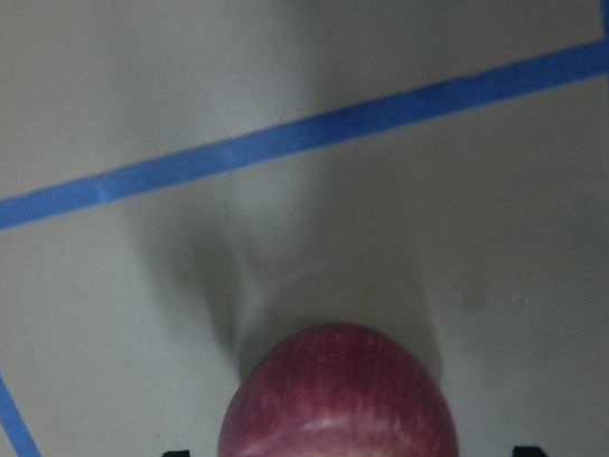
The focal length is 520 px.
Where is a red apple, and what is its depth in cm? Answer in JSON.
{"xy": [338, 445], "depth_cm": 14.4}
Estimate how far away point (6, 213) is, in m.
0.176
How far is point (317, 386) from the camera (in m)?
0.152
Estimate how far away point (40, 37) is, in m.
0.157
